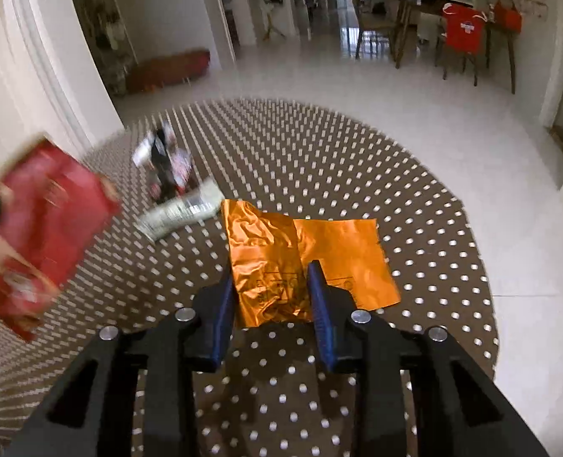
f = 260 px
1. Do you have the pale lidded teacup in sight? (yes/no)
no
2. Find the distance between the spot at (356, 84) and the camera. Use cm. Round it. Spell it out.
one hundred eighty-three centimetres
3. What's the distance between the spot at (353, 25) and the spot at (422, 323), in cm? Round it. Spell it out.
four hundred sixty-five centimetres
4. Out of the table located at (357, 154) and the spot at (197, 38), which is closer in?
the table located at (357, 154)
